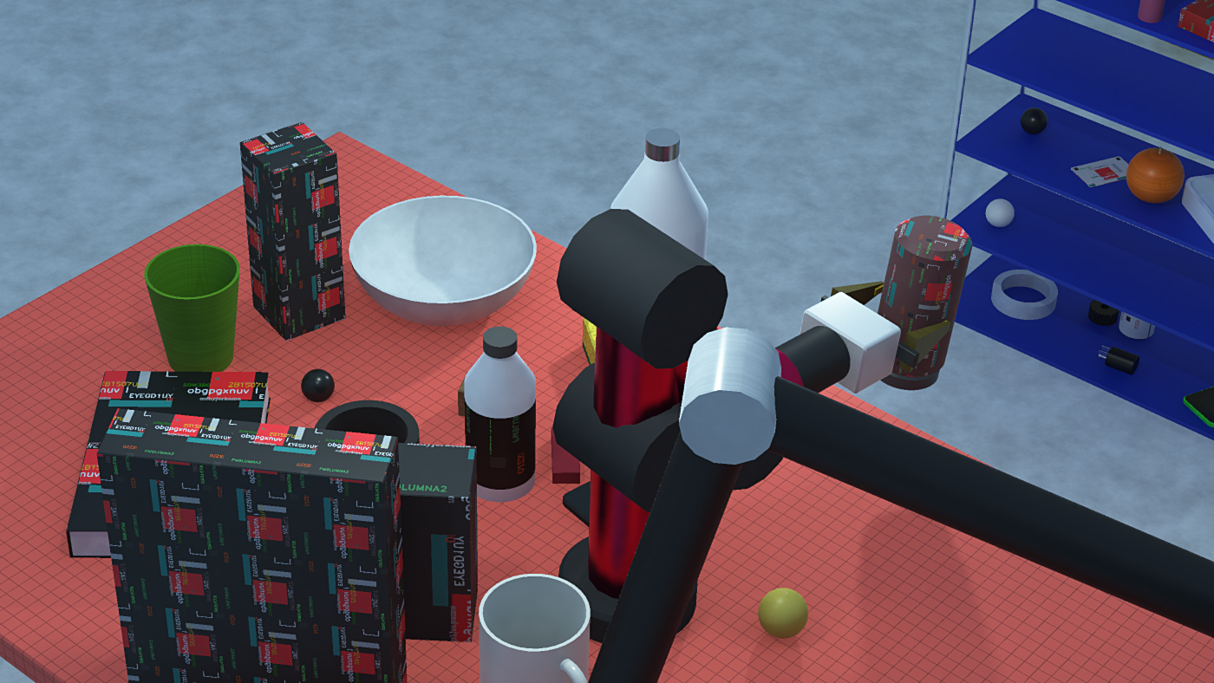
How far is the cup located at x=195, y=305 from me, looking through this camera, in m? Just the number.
2.2
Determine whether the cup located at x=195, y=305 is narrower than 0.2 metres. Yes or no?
Yes.
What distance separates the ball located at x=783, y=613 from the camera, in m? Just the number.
2.0
